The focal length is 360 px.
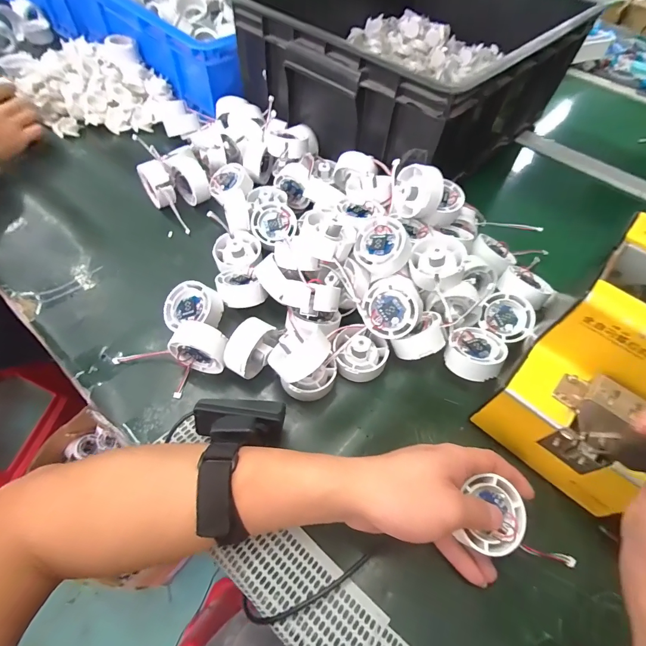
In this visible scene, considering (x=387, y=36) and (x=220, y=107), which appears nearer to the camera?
(x=220, y=107)

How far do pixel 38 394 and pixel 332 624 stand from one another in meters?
0.888

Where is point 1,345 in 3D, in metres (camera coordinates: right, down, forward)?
(-0.613, 0.043, 0.686)

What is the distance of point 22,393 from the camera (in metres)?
0.796

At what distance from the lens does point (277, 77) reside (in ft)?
1.683

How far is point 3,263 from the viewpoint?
0.411m

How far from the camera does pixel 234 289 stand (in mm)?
380

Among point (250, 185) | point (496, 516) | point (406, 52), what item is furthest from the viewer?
point (406, 52)

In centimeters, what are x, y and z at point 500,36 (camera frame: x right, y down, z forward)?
(33.2, -53.5, 67.3)

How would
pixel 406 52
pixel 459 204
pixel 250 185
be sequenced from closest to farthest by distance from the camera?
pixel 459 204, pixel 250 185, pixel 406 52

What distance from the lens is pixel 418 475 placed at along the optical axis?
233 mm

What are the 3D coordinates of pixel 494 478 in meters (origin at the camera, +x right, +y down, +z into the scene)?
(0.130, 0.117, 0.272)

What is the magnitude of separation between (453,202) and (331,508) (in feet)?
1.129

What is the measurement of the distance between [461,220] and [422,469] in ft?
1.012

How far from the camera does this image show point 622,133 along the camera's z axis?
1103 millimetres

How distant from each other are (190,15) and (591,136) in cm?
121.8

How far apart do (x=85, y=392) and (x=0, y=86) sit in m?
0.490

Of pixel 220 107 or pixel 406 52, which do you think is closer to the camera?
pixel 220 107

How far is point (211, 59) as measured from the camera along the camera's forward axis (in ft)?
1.673

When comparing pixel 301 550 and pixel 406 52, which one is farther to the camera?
pixel 406 52

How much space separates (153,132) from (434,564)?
0.683 meters

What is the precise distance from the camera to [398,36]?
63.4 centimetres

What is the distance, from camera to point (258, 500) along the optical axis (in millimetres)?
234
